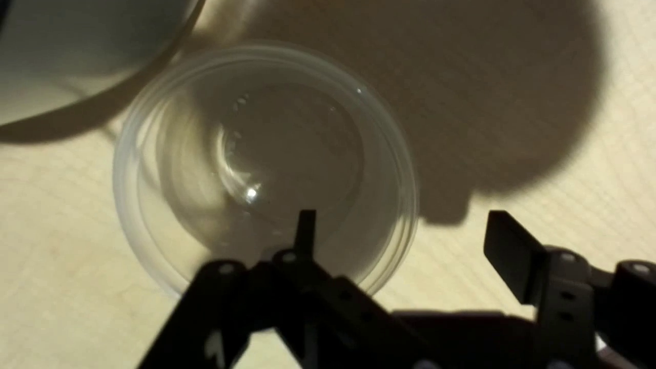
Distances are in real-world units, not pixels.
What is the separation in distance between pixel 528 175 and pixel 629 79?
0.244ft

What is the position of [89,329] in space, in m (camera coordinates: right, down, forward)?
(-0.191, 0.114, 0.299)

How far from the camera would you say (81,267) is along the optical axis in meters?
0.28

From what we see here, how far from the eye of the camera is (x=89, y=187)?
25.3 centimetres

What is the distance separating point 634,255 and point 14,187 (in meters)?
0.42

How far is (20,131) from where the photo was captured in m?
0.24

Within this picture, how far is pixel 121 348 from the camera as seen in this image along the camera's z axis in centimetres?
30.6

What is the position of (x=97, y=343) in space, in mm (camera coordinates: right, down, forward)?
(-188, 128, 304)

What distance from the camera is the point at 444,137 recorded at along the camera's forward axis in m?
0.23

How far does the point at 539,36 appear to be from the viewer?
0.21 m

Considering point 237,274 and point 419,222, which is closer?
point 237,274

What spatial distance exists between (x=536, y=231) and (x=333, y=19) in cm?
18.9

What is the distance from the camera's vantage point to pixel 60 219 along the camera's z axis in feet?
0.86

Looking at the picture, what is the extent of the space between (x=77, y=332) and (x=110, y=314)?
0.04 m

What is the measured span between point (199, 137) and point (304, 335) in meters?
0.15

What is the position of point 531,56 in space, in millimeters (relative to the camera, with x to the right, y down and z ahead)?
(113, -73, 212)

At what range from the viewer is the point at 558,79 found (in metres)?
0.22

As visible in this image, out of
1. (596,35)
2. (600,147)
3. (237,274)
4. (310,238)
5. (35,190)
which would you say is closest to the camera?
(237,274)

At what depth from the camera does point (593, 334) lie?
3.22 inches

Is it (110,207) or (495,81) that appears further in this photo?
(110,207)

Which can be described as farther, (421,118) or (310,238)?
(421,118)

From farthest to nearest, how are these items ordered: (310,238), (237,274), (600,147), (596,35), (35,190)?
1. (35,190)
2. (600,147)
3. (596,35)
4. (310,238)
5. (237,274)

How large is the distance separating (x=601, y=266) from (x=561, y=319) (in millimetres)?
223
